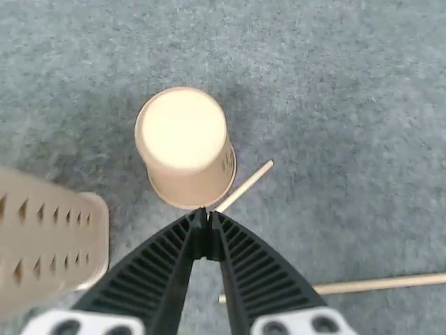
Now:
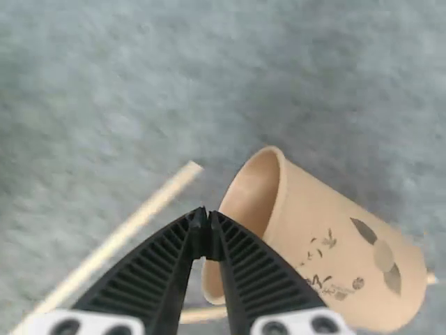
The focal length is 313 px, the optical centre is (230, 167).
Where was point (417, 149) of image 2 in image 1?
[437, 180]
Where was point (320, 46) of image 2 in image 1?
[366, 112]
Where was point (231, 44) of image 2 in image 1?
[310, 108]
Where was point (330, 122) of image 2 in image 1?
[376, 158]
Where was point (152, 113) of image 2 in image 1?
[259, 145]
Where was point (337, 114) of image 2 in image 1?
[380, 154]
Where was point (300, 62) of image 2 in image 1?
[354, 121]
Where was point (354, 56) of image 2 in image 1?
[388, 119]
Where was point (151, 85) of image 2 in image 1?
[259, 129]
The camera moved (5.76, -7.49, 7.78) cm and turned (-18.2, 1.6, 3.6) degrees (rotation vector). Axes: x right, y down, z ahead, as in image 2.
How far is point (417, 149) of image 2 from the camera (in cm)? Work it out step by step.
Match in image 1: (437, 180)
Lens distortion: small
With the camera's turn undone = (437, 180) rotated by (18.2, -1.6, -3.6) degrees = (431, 66)
Shift in y = 66 − 149 = -83 px
Pixels from centre = 66 − 167 = -101 px
Depth = (focal length × move down − pixels from centre × move ahead) / shift = (313 × (-7.49) − (-101) × 7.78) / (-83) = (-2344.37 − (-785.78)) / (-83) = -1558.59 / (-83) = 18.8 cm
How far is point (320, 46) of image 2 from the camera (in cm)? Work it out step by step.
Match in image 1: (366, 112)
Lens distortion: small
With the camera's turn undone = (366, 112) rotated by (18.2, -1.6, -3.6) degrees = (364, -9)
Shift in y = -9 − 46 = -55 px
Pixels from centre = -9 − 167 = -176 px
Depth = (focal length × move down − pixels from centre × move ahead) / shift = (313 × (-7.49) − (-176) × 7.78) / (-55) = (-2344.37 − (-1369.28)) / (-55) = -975.09 / (-55) = 17.7 cm
